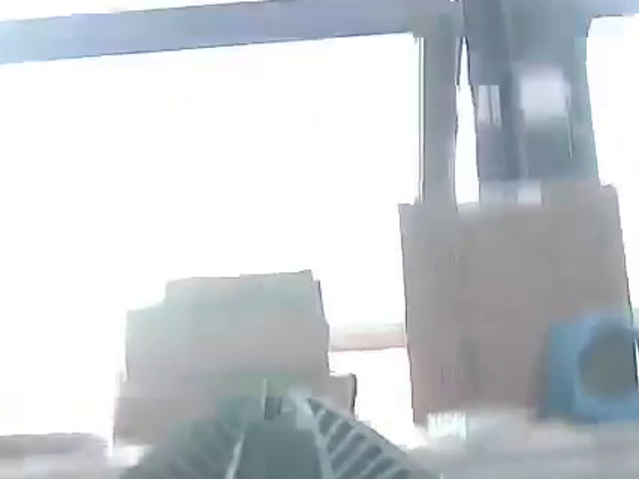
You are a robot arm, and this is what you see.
i need the depth for the spot at pixel (472, 151)
I need it in m. Just the number.
Answer:
1.09
What's the spatial distance between the spot at pixel (42, 145) and the spot at pixel (629, 138)? I need it in m. Just the number.
Answer:
1.16
From this vantage point, how far off is the spot at pixel (184, 223)? I need it in m. Just the number.
Answer:
1.39
Please compare the spot at pixel (629, 138) and the spot at pixel (42, 145) and say which is nearer to the camera.
Answer:
spot at pixel (629, 138)
Does the gap between the lens and the spot at pixel (470, 135) exceed 0.6 m? True or false?
Answer:
true
I'd like to know the distance between the spot at pixel (184, 223) and the spot at pixel (394, 189). I need it in m. Just the number.
Answer:
0.43
Depth to the spot at pixel (521, 20), please. I need it in m. Just the number.
Answer:
1.07
Tell me the distance from the viewpoint to the spot at pixel (394, 189). I need it in m. Just the number.
Answer:
1.34
